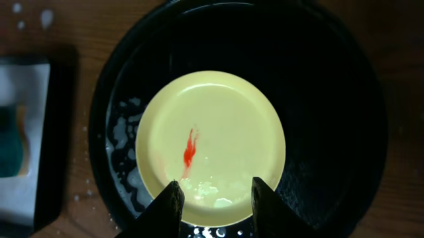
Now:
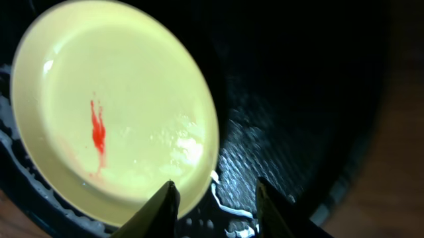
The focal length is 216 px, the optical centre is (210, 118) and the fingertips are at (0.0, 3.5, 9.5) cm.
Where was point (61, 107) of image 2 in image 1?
[166, 130]
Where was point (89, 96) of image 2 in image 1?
[190, 125]
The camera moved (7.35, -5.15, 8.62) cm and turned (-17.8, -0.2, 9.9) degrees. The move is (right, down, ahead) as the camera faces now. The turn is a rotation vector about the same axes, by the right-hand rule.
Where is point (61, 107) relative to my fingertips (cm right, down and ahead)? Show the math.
In image 1: (166, 130)
Lens distortion: small
With the camera's turn undone = (166, 130) rotated by (17.8, 0.2, -9.9) degrees = (163, 70)
Shift in x = 163 - 61 = 102 px
Pixels from centre = 163 - 210 = -47 px
Depth = (focal length * move right - pixels from centre * move ahead) / shift = (216 * 7.35 - (-47) * 8.62) / 102 = (1587.6 - (-405.14)) / 102 = 1992.74 / 102 = 19.5 cm
Right of the camera: about -13.6 cm
Down from the camera: about -1.0 cm
Offset = (right, down, depth) - fingertips = (-13.6, -1.0, 19.5) - (0.0, 3.5, 9.5) = (-13.6, -4.5, 10.0) cm
Between the fingers? no
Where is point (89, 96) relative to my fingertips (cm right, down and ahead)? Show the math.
In image 1: (190, 125)
Lens distortion: small
With the camera's turn undone = (190, 125) rotated by (17.8, 0.2, -9.9) degrees = (186, 60)
Shift in x = 186 - 89 = 97 px
Pixels from centre = 186 - 210 = -24 px
Depth = (focal length * move right - pixels from centre * move ahead) / shift = (216 * 7.35 - (-24) * 8.62) / 97 = (1587.6 - (-206.88)) / 97 = 1794.48 / 97 = 18.5 cm
Right of the camera = (x - centre x) * depth / focal length = (89 - 210) * 18.5 / 216 = -10.4 cm
Down from the camera = (y - centre y) * depth / focal length = (96 - 118) * 18.5 / 216 = -1.9 cm
Offset = (right, down, depth) - fingertips = (-10.4, -1.9, 18.5) - (0.0, 3.5, 9.5) = (-10.4, -5.4, 9.0) cm
Between the fingers? no
